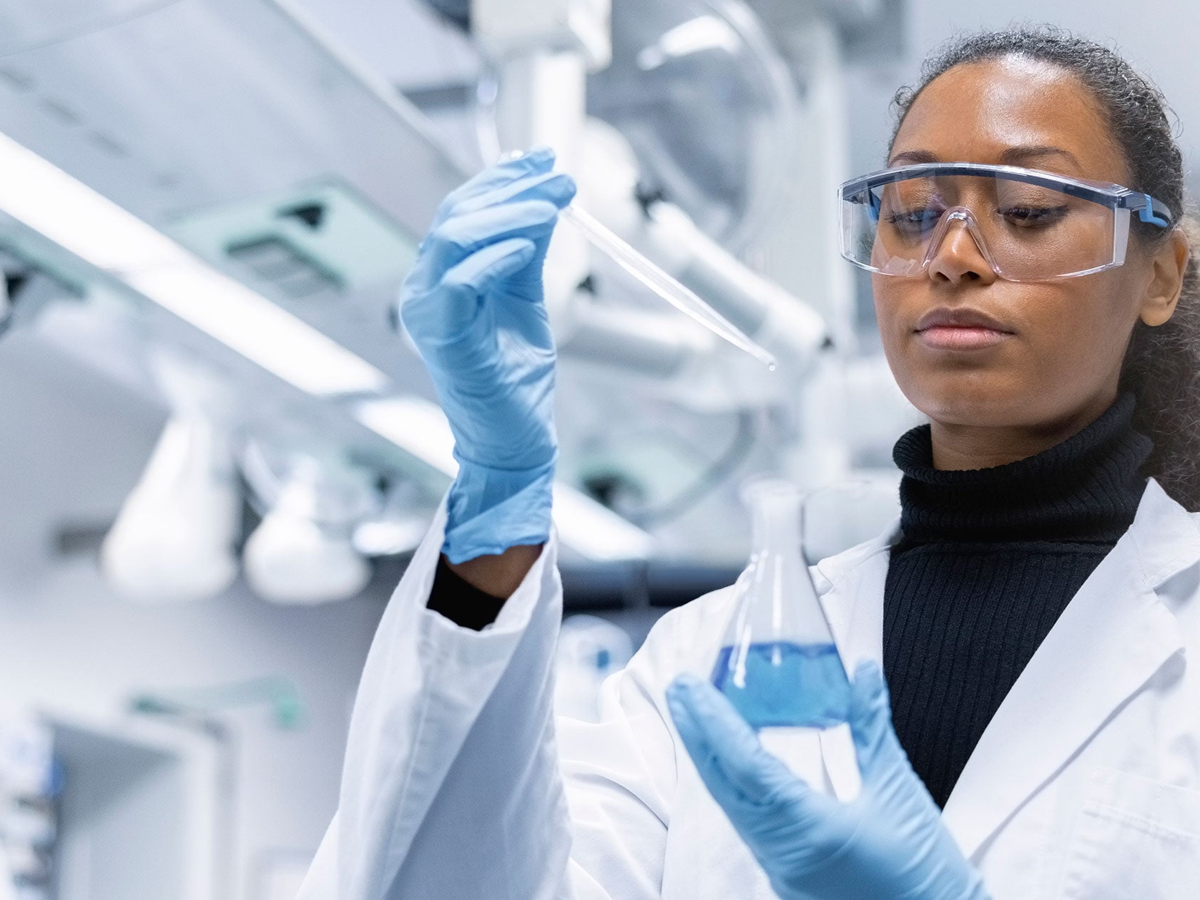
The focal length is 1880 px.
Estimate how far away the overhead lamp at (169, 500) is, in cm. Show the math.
Opposite edges: (177, 413), (177, 600)
Physical size ≈ 33.9 cm
Apparent size = 600 - 413 = 187 px
Distance = focal length · physical size / apparent size = 1880 · 33.9 / 187 = 340.8 cm
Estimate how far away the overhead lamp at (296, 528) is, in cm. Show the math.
Opposite edges: (304, 454), (304, 604)
Physical size ≈ 29.8 cm
Apparent size = 604 - 454 = 150 px
Distance = focal length · physical size / apparent size = 1880 · 29.8 / 150 = 373.5 cm
